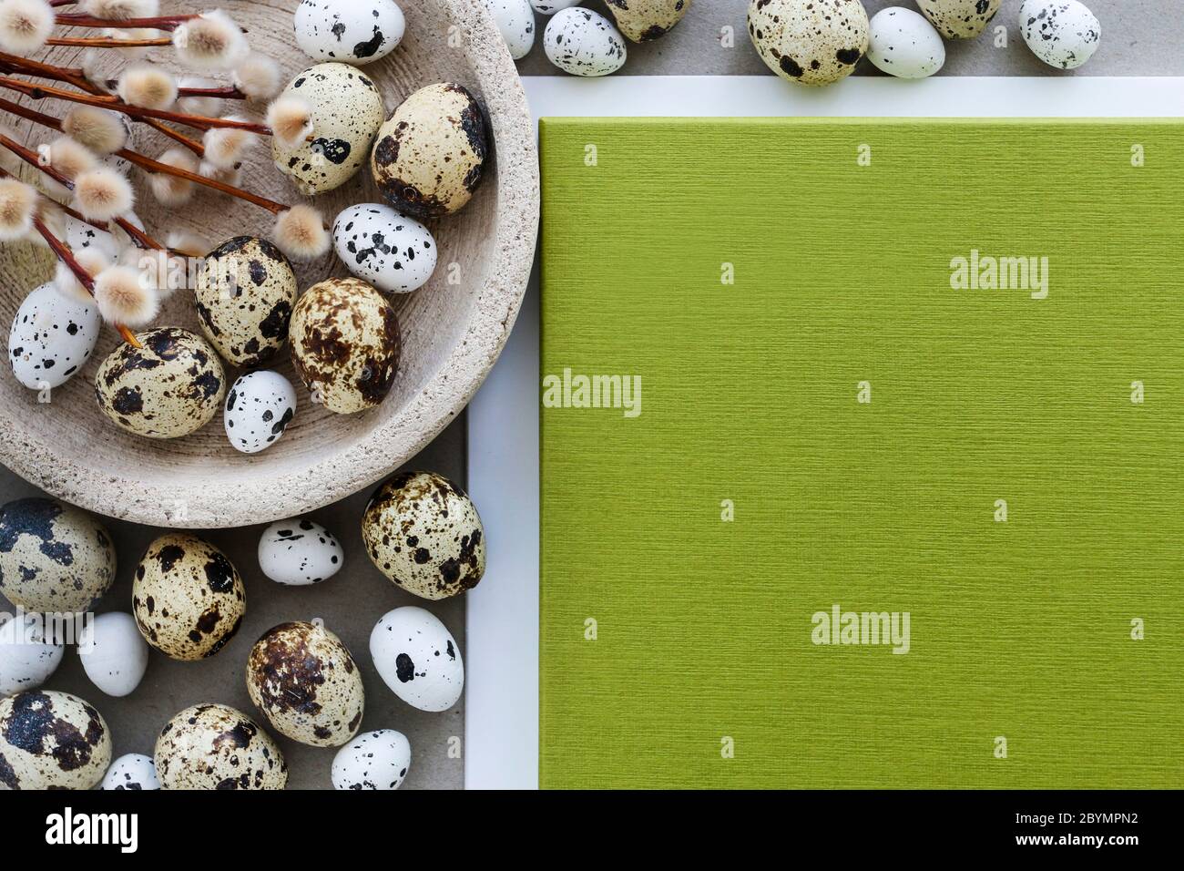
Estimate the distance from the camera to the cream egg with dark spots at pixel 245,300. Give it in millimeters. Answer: By my estimate, the cream egg with dark spots at pixel 245,300 is 285mm from the camera.
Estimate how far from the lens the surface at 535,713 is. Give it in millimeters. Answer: The surface at 535,713 has a depth from the camera of 323mm.
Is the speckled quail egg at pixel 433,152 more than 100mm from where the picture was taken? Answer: yep
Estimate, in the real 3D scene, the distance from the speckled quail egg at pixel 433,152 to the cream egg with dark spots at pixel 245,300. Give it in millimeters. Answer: The speckled quail egg at pixel 433,152 and the cream egg with dark spots at pixel 245,300 are 56mm apart.
